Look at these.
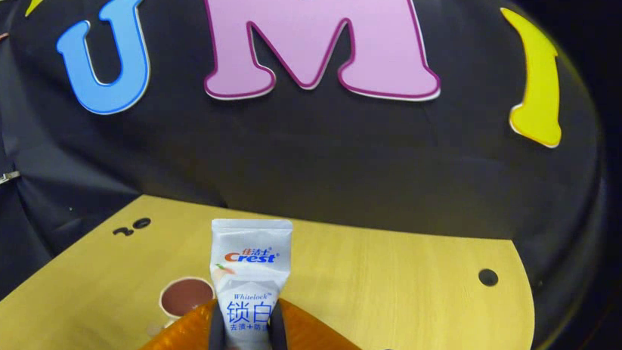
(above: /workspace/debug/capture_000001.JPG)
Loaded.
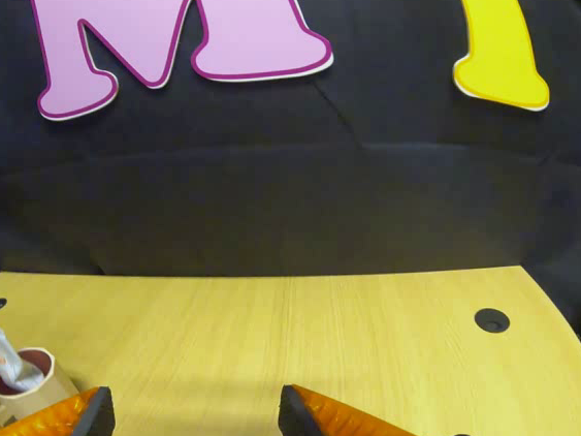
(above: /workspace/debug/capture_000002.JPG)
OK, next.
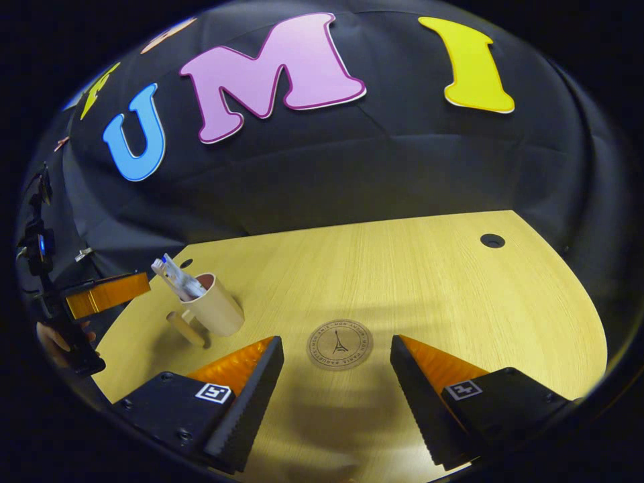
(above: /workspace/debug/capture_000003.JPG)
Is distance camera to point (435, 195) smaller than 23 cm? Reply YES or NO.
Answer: NO.
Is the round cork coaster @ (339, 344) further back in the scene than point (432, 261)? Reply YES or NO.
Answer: NO.
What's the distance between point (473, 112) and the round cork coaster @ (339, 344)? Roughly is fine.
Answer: 51 cm.
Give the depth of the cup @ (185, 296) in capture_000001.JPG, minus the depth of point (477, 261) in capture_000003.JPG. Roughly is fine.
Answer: -4 cm.
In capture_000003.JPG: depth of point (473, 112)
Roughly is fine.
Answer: 27 cm.
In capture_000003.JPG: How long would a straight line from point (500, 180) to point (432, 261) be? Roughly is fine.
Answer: 29 cm.
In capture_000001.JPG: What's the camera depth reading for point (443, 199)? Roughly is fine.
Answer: 43 cm.
